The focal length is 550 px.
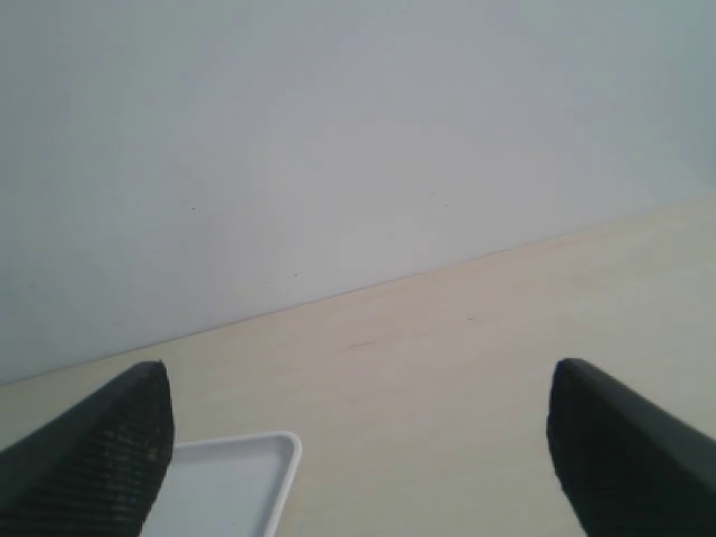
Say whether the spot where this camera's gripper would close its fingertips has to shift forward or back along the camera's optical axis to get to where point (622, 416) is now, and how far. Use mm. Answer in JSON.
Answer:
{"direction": "back", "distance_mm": 28}

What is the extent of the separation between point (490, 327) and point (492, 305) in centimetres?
4.3

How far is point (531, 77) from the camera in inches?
24.83

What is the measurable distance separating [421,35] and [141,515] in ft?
1.94

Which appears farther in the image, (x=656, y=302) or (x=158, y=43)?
(x=158, y=43)

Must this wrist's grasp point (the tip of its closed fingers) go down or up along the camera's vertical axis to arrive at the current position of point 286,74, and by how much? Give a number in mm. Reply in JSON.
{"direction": "up", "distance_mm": 228}

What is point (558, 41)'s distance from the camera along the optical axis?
61.6 centimetres

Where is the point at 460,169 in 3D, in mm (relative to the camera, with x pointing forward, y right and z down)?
(670, 127, -94)

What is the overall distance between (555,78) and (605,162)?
0.12 m

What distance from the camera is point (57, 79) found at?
61.9 cm

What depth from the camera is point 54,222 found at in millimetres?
683

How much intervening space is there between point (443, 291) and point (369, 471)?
280 millimetres

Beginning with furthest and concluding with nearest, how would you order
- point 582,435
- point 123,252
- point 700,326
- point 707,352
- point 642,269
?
point 123,252 → point 642,269 → point 700,326 → point 707,352 → point 582,435

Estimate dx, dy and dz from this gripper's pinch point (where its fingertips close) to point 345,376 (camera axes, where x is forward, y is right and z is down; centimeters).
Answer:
(43.0, -1.2, 9.6)

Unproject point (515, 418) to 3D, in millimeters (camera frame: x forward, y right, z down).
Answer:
(432, 124, 134)

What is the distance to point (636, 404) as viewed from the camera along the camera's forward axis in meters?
0.10

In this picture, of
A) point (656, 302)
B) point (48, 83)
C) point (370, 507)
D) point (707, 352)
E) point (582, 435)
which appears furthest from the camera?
point (48, 83)

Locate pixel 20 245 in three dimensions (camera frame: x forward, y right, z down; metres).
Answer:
(0.694, -0.418, -0.002)

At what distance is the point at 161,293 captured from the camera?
724 millimetres

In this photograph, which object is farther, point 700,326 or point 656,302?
point 656,302

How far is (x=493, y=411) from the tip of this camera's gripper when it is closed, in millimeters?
358

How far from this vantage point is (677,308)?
0.50 metres

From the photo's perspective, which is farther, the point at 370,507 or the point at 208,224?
the point at 208,224

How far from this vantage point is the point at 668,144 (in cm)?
66.5

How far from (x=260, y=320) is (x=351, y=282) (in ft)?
0.43

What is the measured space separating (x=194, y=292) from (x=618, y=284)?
0.51 meters

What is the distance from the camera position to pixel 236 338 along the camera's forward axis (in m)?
0.70
